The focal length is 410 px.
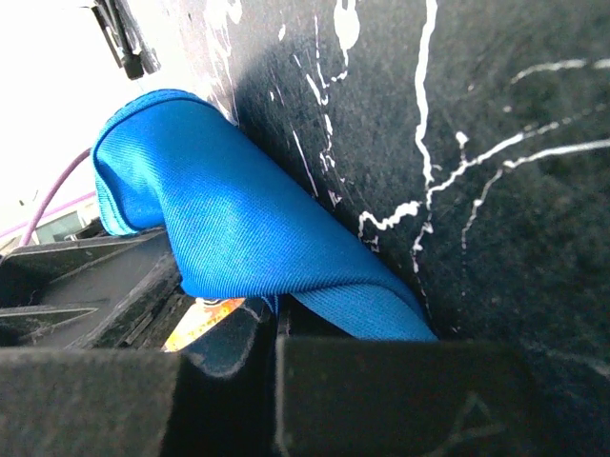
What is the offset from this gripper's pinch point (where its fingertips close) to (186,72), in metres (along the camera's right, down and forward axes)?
(-0.044, -0.089, 0.037)

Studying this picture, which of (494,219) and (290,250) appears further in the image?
(290,250)

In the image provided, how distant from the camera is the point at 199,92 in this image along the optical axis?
18.1cm

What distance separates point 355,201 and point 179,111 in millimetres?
60

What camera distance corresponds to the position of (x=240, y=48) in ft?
0.343

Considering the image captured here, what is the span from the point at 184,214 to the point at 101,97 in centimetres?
57.7

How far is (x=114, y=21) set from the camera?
1.049 ft

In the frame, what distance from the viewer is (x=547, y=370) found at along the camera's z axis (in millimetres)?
55

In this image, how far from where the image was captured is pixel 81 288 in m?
0.127

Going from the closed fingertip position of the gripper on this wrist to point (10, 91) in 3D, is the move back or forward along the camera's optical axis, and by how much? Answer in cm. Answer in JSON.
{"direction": "forward", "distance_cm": 35.5}

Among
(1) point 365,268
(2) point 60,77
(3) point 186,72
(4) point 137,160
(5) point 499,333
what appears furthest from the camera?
(2) point 60,77

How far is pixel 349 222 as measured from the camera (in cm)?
9.3

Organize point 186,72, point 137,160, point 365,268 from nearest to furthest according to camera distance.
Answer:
point 365,268 → point 137,160 → point 186,72

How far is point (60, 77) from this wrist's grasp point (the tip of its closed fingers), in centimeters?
52.7

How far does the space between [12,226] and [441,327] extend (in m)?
0.784

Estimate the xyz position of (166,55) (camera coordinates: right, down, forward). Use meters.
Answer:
(-0.072, -0.090, 0.213)

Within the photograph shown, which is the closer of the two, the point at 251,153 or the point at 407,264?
the point at 407,264

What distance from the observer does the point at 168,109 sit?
0.114m

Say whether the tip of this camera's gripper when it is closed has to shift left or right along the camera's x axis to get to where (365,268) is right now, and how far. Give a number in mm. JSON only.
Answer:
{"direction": "right", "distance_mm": 21}

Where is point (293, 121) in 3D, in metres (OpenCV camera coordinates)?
(-0.003, -0.025, 0.096)

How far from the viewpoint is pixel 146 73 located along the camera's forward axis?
1.174ft

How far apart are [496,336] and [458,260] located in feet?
0.042

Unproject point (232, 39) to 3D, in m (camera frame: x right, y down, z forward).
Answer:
(-0.019, -0.049, 0.107)

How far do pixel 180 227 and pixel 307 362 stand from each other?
2.88 inches

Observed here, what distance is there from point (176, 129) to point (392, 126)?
0.068 meters

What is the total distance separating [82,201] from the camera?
64.8 centimetres

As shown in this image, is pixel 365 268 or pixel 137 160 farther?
pixel 137 160
